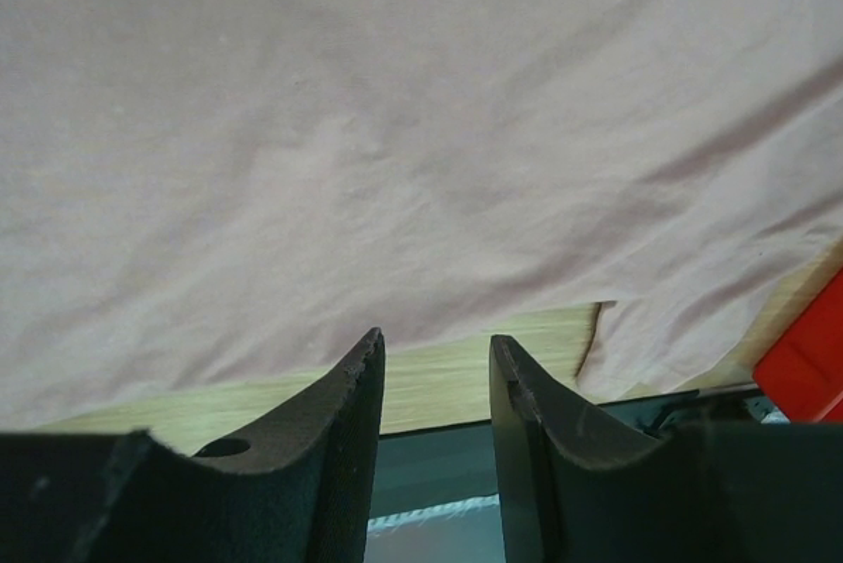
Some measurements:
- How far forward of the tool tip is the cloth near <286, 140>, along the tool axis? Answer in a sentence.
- The forward distance from the fingertips along the tool axis to the cloth near <286, 140> is 0.106 metres.
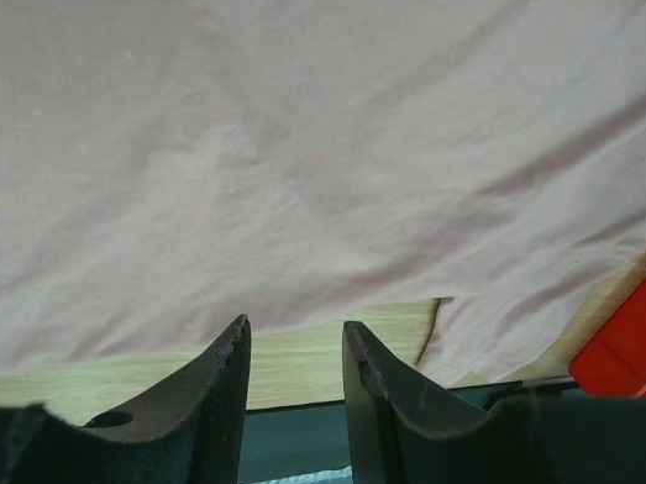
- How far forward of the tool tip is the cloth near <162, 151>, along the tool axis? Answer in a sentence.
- The forward distance from the fingertips along the tool axis to the cloth near <162, 151> is 0.110 metres.
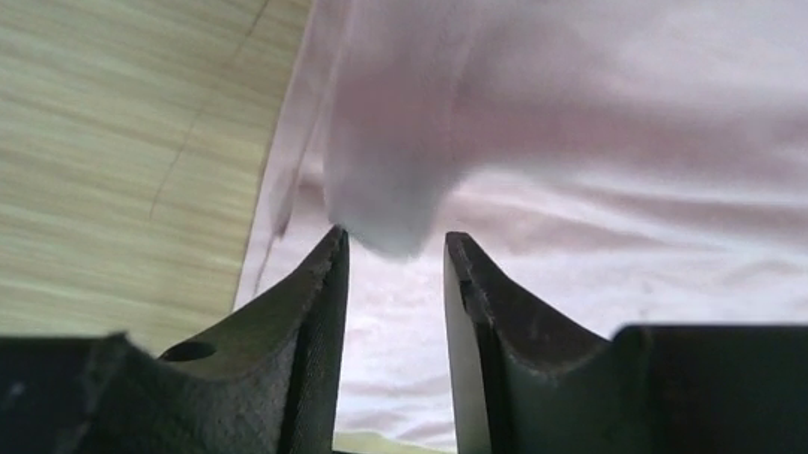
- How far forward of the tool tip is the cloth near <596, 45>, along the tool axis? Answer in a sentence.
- The forward distance from the fingertips along the tool axis to the cloth near <596, 45> is 0.024 metres.
